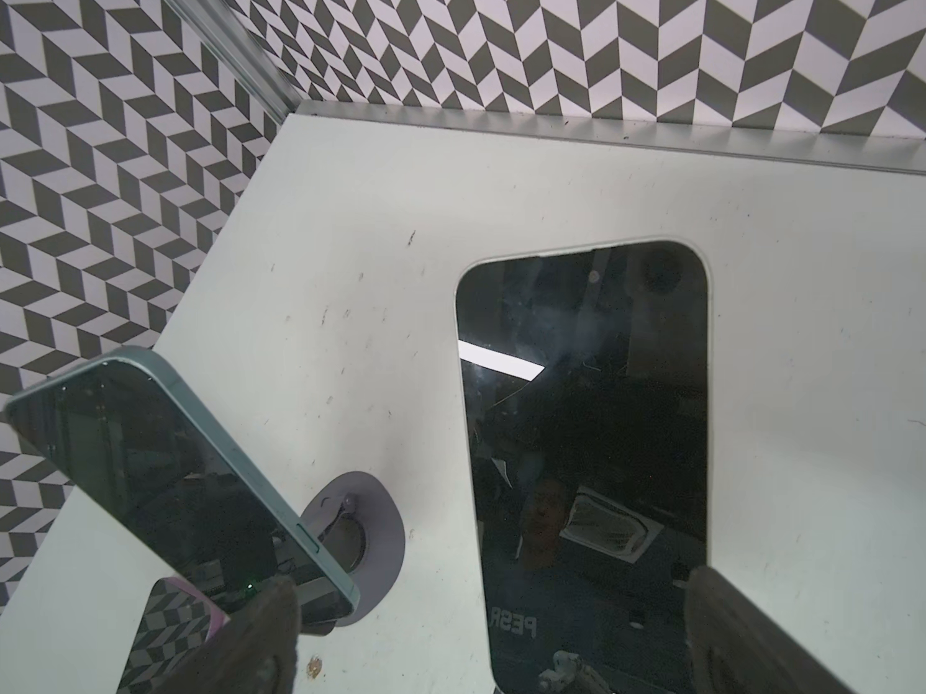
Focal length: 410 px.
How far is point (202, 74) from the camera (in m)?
0.45
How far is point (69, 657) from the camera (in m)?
0.32
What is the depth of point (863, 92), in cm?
22.4
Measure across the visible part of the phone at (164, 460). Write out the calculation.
Physical span ≈ 14.6 cm
Edge pixels: (64, 374), (344, 616)
Span in the image = √((344 - 64)² + (616 - 374)²) = 370 px
